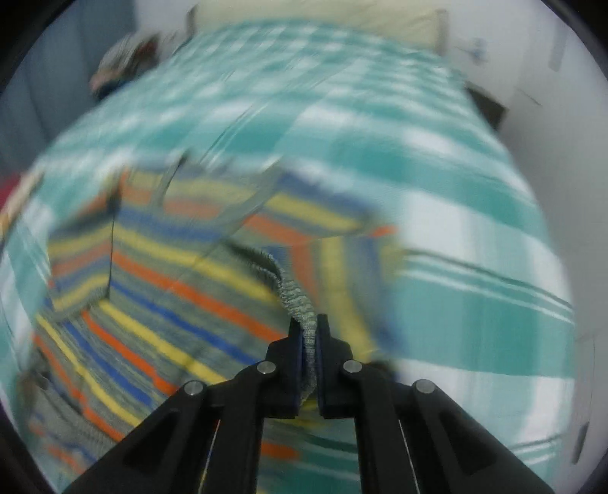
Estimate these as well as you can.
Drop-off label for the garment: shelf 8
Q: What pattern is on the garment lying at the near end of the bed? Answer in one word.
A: Striped
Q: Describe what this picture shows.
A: A black gripper holds part of a multicoloured striped garment over a bed with a green and white checked cover.
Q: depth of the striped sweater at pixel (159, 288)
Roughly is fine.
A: 0.18 m.
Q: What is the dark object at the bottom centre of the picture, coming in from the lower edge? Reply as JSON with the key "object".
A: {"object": "gripper"}
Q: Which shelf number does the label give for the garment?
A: The label gives shelf 8 for the garment.
